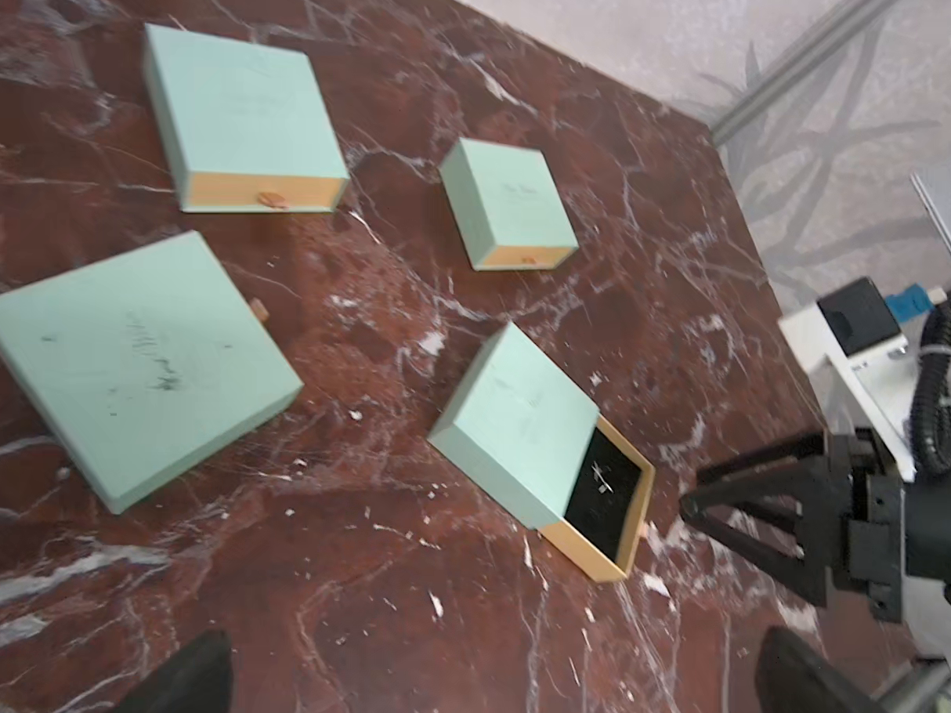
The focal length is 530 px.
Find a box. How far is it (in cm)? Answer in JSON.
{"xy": [143, 357], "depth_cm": 23.3}
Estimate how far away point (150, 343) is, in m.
0.237
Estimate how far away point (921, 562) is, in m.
0.252
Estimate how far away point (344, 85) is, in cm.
41.4
